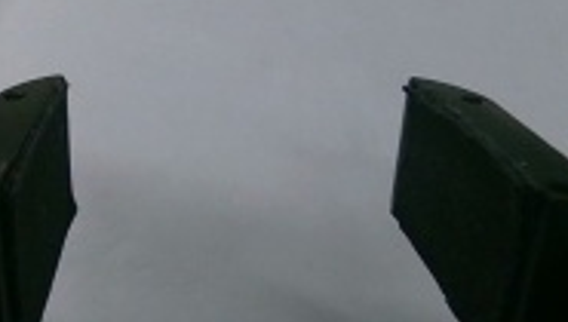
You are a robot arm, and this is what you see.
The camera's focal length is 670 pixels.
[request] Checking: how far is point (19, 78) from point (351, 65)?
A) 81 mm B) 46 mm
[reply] A) 81 mm
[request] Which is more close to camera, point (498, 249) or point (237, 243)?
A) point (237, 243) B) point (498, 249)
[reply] B) point (498, 249)
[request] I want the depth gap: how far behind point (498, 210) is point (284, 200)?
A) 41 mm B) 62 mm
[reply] B) 62 mm
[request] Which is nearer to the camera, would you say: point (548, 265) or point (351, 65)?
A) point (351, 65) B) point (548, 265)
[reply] B) point (548, 265)
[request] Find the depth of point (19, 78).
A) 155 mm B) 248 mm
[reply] A) 155 mm
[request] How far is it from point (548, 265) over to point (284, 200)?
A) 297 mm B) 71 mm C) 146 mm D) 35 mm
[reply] B) 71 mm
